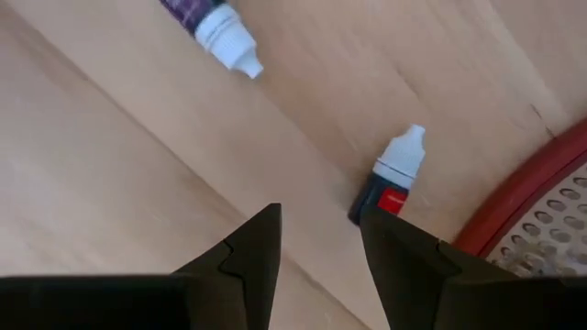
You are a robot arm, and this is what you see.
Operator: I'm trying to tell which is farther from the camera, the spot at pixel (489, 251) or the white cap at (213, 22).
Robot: Looks like the spot at pixel (489, 251).
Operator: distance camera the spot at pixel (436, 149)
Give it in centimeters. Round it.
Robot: Roughly 14 centimeters.
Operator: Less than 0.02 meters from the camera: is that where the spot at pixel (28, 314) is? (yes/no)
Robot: No.
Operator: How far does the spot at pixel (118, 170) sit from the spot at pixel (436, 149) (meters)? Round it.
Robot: Roughly 0.14 meters.
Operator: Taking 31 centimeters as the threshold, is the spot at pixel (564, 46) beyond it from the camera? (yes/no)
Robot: No.
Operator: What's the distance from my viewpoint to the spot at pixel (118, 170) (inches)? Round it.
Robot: Estimated at 5 inches.
